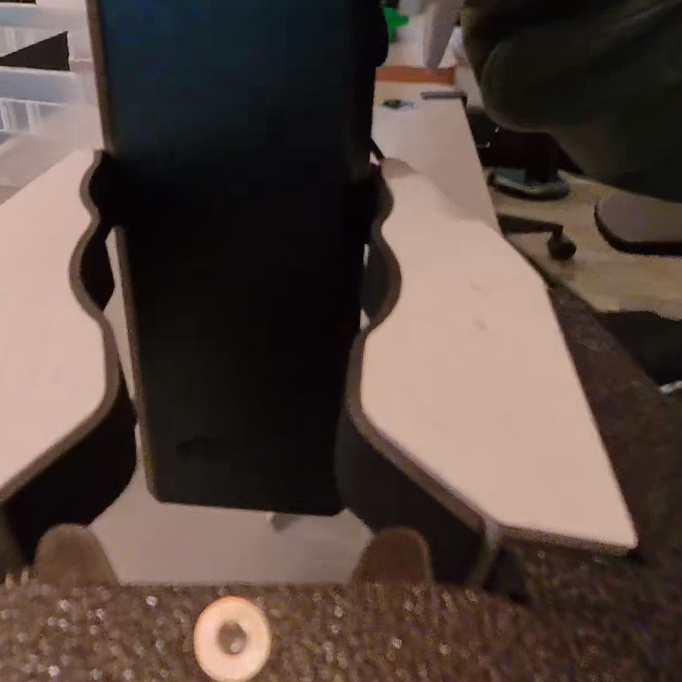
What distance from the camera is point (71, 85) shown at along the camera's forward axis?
0.372 meters

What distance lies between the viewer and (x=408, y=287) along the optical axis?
0.304 ft

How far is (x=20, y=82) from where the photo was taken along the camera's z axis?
0.375 metres

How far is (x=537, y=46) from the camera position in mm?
242

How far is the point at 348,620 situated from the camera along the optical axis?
0.057 metres

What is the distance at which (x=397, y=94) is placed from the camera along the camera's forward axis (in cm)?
66.1

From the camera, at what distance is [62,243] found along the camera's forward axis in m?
0.091

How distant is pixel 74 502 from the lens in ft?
0.232
